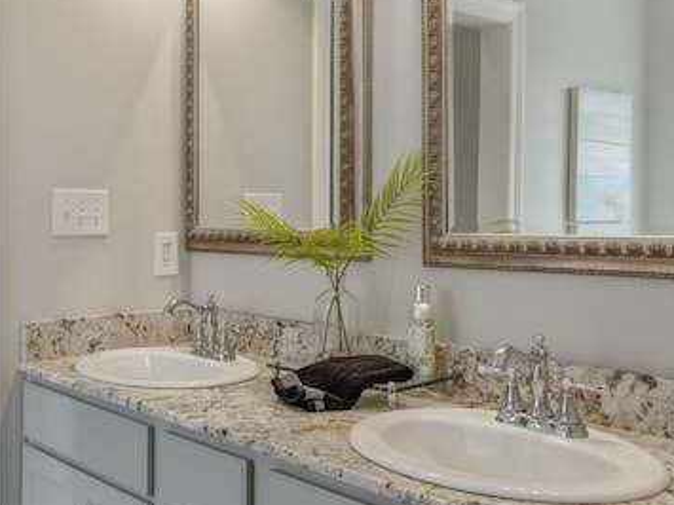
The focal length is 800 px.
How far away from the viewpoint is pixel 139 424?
1.60 m

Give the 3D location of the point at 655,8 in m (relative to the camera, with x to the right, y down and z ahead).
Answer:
(0.55, -0.43, 1.45)

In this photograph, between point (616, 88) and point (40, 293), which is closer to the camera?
point (616, 88)

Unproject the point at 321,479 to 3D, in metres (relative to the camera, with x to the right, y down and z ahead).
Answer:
(-0.03, 0.35, 1.27)

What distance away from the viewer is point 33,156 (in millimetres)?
1950

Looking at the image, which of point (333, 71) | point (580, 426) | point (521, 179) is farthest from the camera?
point (333, 71)

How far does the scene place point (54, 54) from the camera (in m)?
1.98

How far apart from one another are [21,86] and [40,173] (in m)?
0.23

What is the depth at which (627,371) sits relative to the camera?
1.48 meters

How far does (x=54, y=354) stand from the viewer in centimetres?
200

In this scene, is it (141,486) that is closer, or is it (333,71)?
(141,486)

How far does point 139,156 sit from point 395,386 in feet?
3.41

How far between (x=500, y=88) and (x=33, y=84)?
3.75 feet

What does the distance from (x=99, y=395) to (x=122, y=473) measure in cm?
17

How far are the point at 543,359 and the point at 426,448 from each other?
26 centimetres

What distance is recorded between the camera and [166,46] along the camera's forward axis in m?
2.25

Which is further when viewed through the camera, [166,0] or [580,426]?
[166,0]

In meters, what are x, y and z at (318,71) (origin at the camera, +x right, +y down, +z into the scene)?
(-0.05, -0.45, 1.98)

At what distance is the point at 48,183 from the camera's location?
198cm

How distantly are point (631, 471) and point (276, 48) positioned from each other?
1.36 meters

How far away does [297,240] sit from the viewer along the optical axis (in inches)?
73.8

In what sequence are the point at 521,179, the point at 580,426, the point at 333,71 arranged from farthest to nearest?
the point at 333,71, the point at 521,179, the point at 580,426

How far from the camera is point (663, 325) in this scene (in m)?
1.45
